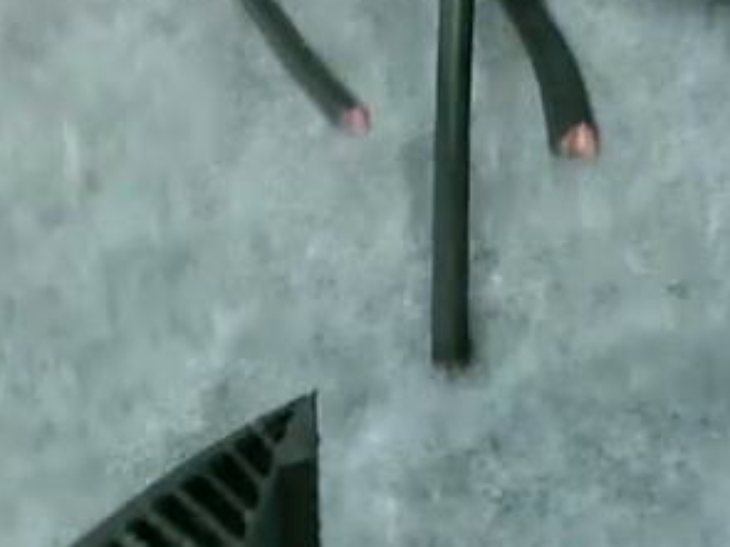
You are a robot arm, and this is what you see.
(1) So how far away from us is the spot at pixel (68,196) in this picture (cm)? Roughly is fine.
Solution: around 17 cm
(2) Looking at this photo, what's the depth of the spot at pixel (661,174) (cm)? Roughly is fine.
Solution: around 14 cm
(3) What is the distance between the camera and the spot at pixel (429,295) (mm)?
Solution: around 146 mm
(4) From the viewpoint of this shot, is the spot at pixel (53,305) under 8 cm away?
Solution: no
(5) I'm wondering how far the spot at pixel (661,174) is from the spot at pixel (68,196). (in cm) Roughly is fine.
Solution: around 9 cm
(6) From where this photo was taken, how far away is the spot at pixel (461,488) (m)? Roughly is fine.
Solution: around 0.14 m
